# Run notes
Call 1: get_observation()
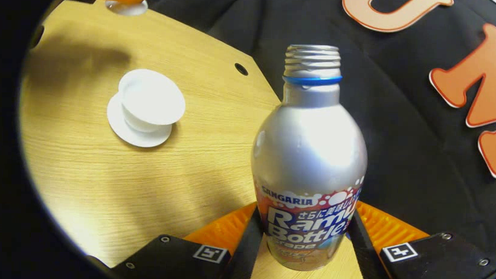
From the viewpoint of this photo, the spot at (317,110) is 7.9 centimetres away.
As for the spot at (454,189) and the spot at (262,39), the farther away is the spot at (262,39).
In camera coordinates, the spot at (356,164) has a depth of 7.8 centimetres.
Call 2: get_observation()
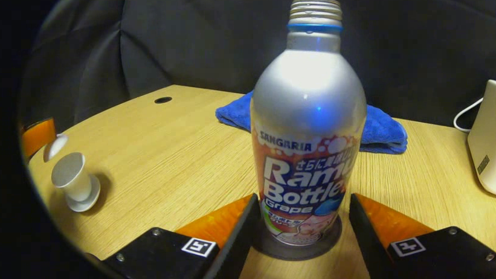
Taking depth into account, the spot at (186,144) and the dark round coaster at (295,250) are 23.7 centimetres apart.
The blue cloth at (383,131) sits 22.2 centimetres from the camera.
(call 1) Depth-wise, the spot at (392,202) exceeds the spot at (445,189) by 9.8 centimetres.
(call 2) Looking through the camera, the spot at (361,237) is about 9.5 centimetres away.
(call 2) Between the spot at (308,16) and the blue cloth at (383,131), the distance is 23.3 centimetres.
